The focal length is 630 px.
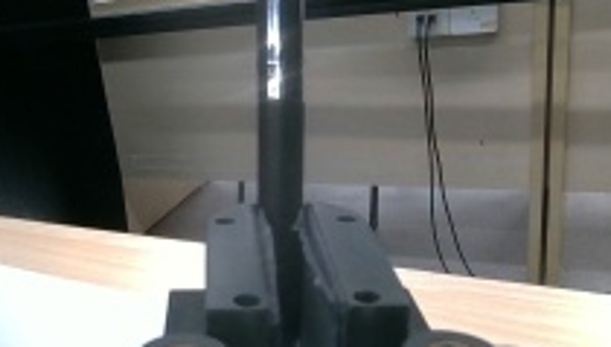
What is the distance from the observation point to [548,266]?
1.464 m

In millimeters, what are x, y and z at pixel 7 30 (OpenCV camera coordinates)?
(-630, -303, 1290)

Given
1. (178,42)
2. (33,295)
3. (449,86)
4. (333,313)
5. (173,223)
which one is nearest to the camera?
(333,313)

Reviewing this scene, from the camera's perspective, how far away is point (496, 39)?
129.4cm

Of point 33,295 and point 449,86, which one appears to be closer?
point 33,295

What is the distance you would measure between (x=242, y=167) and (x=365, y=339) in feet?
5.206

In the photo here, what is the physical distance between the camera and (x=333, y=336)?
7.7cm

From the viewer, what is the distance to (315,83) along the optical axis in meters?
1.475

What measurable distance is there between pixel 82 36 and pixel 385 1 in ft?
1.974

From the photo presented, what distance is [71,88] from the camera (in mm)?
1306

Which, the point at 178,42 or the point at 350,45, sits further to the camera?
the point at 178,42

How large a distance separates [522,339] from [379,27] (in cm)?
109.9

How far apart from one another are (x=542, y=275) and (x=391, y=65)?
58.3 centimetres

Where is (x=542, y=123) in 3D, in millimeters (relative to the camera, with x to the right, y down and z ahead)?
(466, -96, 1338)

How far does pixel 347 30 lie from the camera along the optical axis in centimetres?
139.1

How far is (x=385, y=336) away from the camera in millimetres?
76

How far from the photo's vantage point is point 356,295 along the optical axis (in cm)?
7.8

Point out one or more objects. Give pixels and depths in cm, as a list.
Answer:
- pen (280, 45): 10.6 cm
